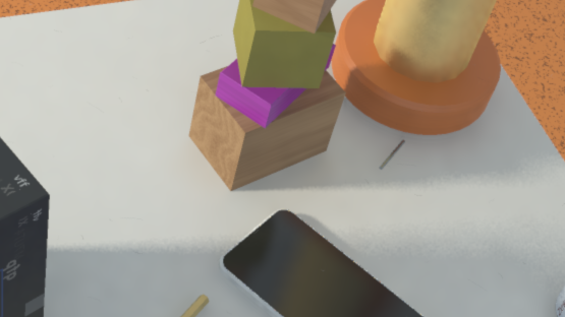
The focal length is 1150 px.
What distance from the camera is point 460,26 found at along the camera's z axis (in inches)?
34.13

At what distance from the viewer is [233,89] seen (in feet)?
2.625

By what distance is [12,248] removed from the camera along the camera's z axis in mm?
612

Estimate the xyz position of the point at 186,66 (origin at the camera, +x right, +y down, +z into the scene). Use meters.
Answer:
(-0.077, -0.074, 0.923)

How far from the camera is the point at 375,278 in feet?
2.671

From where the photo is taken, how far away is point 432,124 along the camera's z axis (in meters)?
0.909

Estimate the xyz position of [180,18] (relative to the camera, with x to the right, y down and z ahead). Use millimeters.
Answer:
(-85, -117, 957)

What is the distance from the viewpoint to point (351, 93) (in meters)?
0.921

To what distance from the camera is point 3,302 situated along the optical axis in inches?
25.42

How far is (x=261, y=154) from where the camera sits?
836 millimetres

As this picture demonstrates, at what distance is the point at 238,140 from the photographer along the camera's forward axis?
81.2cm
